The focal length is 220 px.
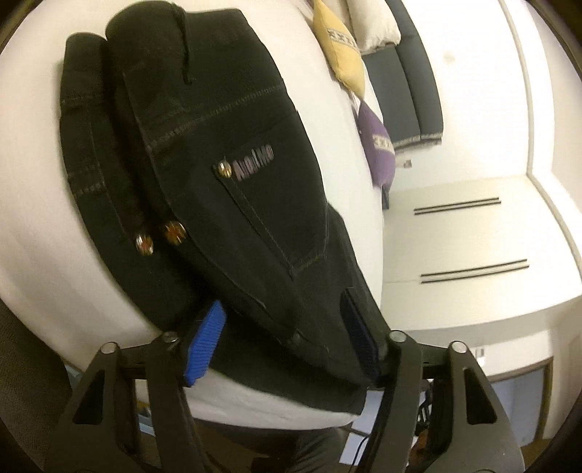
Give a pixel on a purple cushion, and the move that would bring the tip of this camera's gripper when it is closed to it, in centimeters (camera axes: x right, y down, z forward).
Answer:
(378, 146), offset (41.5, -44.4, 79.4)

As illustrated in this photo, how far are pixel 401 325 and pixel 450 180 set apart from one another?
191.8 cm

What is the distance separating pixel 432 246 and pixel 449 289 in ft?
1.622

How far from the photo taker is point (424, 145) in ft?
6.471

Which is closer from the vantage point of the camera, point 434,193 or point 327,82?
point 327,82

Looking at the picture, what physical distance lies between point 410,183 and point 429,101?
1.110 m

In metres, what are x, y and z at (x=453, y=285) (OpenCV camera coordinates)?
(1.397, 0.432, 1.501)

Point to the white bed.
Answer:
[40, 233]

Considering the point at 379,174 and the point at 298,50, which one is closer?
the point at 298,50

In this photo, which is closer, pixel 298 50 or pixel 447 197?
pixel 298 50

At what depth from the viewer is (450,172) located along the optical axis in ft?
6.991

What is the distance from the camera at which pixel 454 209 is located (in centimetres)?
200.2

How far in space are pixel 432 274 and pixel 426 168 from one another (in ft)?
4.333

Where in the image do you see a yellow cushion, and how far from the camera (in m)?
[344,58], 0.636 m

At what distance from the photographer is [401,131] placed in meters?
1.860

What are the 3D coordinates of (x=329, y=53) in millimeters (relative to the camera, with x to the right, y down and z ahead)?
(143, -649, 605)

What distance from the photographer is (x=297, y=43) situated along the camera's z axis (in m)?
0.395

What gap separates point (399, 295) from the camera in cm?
168.0

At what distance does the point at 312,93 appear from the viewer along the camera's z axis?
1.347ft

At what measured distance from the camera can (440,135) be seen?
1791 millimetres
